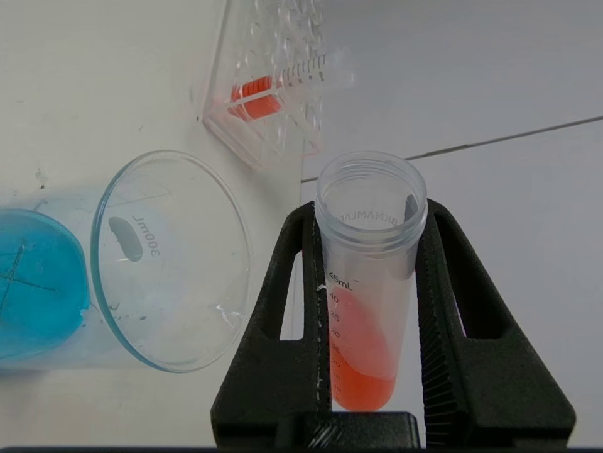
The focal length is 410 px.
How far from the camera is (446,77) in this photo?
46.1 cm

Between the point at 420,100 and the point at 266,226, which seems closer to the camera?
the point at 266,226

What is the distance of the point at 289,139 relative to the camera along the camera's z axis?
48.7 centimetres

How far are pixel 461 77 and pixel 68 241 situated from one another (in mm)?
419

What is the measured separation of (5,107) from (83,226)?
65 mm

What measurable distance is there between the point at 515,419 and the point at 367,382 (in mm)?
89

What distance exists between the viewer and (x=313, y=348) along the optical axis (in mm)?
83

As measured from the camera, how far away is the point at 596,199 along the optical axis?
0.335 metres

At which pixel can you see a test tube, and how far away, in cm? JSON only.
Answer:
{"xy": [369, 283], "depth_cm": 11.6}

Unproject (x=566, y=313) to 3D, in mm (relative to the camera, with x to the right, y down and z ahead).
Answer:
(214, 70, 311)

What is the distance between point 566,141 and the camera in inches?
14.47

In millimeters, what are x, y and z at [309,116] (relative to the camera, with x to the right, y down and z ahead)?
(8, -100, 376)

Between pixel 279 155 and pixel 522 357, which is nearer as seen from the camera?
pixel 522 357

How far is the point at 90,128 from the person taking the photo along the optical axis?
248mm

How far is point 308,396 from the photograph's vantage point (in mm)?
73

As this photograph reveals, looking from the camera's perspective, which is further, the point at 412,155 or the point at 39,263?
the point at 412,155

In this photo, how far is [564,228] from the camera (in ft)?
1.106

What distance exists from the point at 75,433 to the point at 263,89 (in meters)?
0.256
